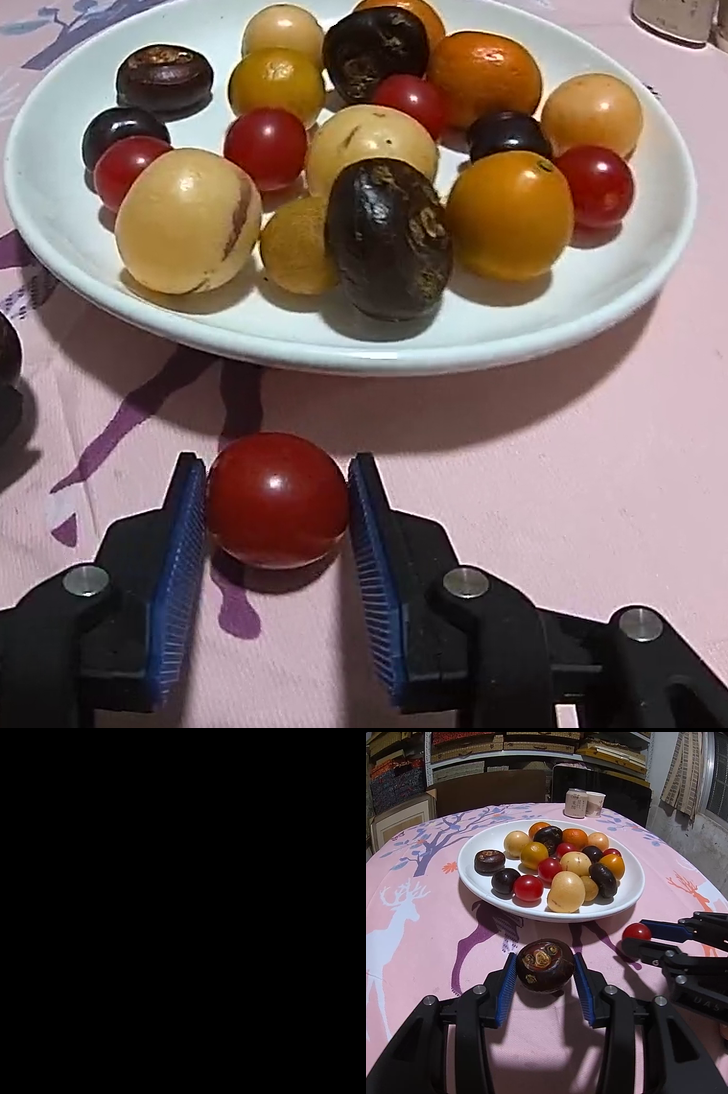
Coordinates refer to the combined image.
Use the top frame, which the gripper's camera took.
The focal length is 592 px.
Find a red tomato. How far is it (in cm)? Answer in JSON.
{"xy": [277, 499], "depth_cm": 10.9}
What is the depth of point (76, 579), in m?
0.077
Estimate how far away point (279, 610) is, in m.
0.122
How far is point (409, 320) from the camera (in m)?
0.159
